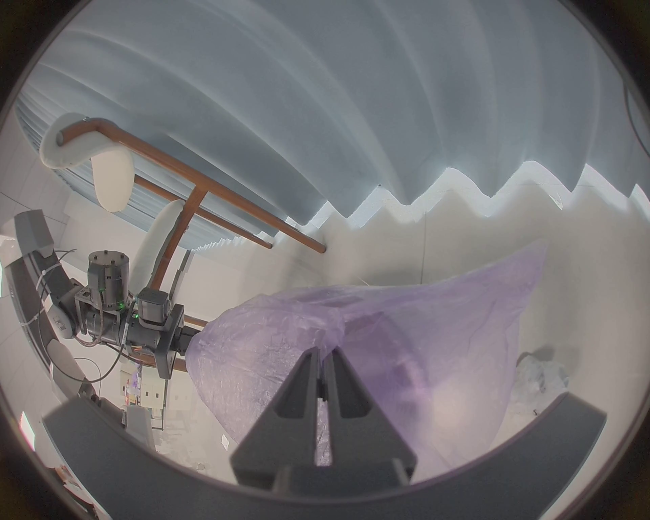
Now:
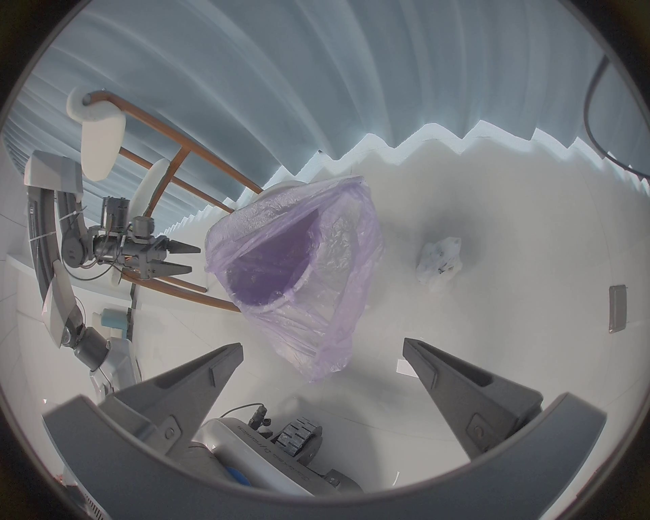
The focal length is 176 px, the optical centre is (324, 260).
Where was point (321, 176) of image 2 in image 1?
[379, 220]
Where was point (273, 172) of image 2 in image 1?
[316, 209]
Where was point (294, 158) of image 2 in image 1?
[347, 195]
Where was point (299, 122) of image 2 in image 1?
[355, 147]
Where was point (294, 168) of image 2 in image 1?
[345, 208]
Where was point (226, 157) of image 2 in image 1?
[259, 191]
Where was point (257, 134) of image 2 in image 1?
[297, 165]
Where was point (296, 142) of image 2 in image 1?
[349, 175]
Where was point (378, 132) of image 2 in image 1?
[467, 169]
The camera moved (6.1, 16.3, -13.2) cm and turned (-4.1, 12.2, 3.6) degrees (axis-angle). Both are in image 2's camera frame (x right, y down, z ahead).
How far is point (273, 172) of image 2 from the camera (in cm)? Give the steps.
Match in image 1: (316, 209)
Lens distortion: too large to triangulate
Depth ≈ 73.0 cm
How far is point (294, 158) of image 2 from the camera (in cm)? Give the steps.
Match in image 1: (347, 195)
Lens distortion: too large to triangulate
Depth ≈ 59.5 cm
